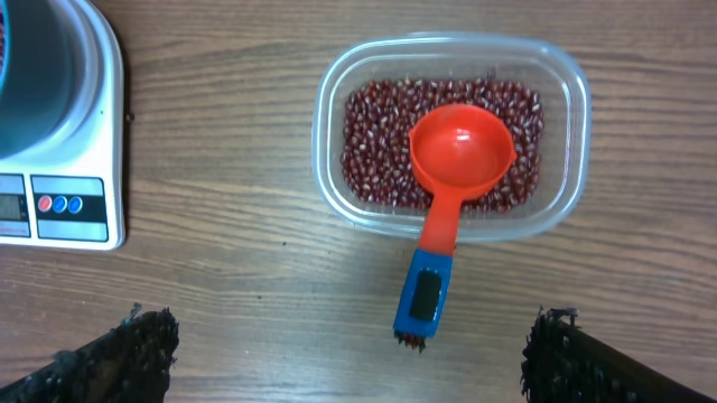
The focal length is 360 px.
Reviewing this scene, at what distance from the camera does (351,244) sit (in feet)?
0.967

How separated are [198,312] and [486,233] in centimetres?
24.7

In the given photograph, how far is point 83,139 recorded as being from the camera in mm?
295

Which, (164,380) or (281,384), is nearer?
(164,380)

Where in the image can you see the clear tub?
[566, 78]

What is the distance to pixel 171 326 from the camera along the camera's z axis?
3.69 inches

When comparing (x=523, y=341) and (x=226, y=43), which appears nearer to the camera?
(x=523, y=341)

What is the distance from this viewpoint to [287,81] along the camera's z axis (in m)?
0.297

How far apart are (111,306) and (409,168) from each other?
0.289m

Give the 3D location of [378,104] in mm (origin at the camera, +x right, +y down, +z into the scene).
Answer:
(16, -67, 257)

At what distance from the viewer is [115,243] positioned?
0.305 meters

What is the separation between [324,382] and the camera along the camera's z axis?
0.301 metres

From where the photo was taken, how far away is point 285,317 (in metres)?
0.303

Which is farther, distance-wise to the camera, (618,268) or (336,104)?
(618,268)

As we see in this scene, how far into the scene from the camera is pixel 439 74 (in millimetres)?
244

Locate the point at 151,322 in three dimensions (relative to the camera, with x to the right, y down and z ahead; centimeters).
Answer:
(-4.8, 2.9, 8.4)

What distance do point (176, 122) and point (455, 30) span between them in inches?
9.51

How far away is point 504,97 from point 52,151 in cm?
35.6
